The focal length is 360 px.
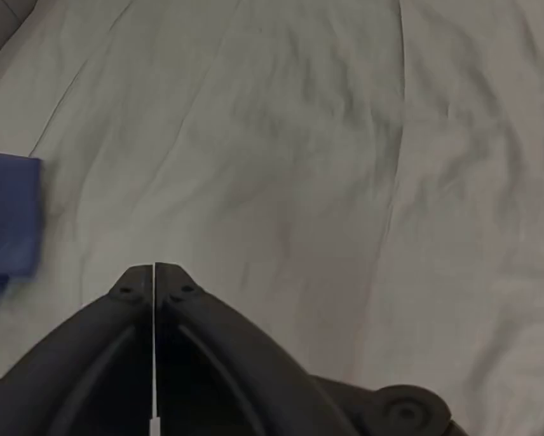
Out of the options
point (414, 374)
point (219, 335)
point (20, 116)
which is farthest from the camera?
point (20, 116)

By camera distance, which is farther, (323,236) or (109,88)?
(109,88)

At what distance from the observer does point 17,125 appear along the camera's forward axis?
0.496 m

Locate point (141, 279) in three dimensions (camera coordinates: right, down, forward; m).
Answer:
(-0.037, 0.019, 0.102)

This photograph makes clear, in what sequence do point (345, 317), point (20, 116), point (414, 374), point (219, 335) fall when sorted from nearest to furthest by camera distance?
point (219, 335) → point (414, 374) → point (345, 317) → point (20, 116)

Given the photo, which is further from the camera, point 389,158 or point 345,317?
point 389,158

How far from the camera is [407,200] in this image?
268 millimetres

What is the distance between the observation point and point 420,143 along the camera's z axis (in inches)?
11.05

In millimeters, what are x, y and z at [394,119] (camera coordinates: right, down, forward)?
(108, -76, 295)

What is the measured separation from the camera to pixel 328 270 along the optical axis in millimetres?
265

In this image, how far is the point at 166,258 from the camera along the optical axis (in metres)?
0.303

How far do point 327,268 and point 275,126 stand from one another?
0.459ft

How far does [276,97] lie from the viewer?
1.131 feet

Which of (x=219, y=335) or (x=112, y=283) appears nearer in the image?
(x=219, y=335)

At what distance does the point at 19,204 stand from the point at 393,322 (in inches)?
15.66

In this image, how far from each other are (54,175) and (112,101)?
0.129m

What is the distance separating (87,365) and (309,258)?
0.216m

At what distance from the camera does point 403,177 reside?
10.82 inches

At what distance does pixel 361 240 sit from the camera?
0.875 ft

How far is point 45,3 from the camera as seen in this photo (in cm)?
84.1

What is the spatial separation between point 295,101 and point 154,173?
0.518 feet

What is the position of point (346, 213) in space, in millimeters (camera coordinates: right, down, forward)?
(57, -2, 278)

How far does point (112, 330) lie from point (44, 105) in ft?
1.880
